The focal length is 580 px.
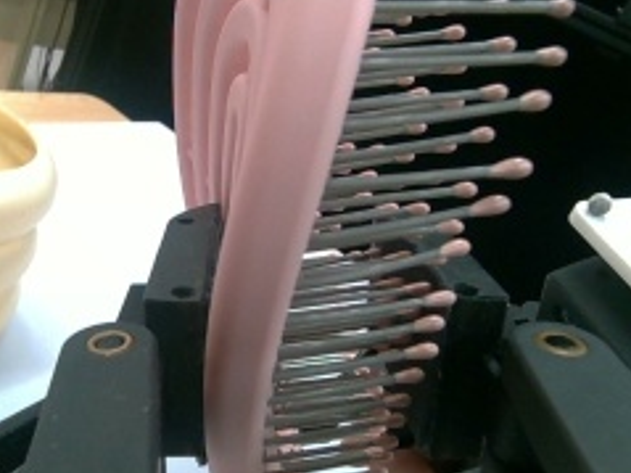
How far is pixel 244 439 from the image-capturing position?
0.073 meters

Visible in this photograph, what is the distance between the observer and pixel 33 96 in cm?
57.3

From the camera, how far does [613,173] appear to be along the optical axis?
1.092 meters

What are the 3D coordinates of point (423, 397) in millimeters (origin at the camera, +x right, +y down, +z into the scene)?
(16, 25, 91)

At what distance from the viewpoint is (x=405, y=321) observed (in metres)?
0.087

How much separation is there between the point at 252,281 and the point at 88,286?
0.310m

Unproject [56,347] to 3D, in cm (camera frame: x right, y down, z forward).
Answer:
(-13.7, 5.9, 28.8)

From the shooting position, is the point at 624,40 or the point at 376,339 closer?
the point at 376,339

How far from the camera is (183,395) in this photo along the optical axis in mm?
78

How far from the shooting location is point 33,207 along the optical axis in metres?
0.227

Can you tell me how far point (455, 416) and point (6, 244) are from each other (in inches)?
8.25

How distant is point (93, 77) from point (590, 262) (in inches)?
59.45

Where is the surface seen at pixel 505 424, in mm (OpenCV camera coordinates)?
(25, 25, 80)

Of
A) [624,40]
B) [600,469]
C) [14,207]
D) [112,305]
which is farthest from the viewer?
[624,40]

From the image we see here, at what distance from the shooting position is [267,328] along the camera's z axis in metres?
0.067

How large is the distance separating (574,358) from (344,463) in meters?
0.037

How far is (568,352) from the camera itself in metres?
0.074

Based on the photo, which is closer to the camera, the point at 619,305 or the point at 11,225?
the point at 619,305

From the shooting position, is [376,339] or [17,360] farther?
[17,360]

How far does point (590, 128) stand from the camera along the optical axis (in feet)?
3.597

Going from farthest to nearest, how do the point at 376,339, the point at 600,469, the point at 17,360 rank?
the point at 17,360 > the point at 376,339 > the point at 600,469

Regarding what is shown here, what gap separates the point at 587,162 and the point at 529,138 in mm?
108

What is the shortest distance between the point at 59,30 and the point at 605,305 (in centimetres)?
191.7
